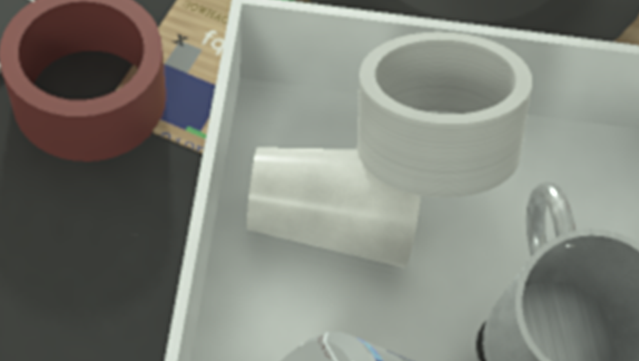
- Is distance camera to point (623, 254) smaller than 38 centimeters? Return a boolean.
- false
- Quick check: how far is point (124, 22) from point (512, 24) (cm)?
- around 26.2 centimeters
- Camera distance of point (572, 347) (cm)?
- around 59.5 centimeters
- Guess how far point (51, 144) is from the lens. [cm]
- around 67.8 centimeters
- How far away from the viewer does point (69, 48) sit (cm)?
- around 72.7 centimeters
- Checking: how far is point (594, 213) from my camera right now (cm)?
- around 69.4 centimeters
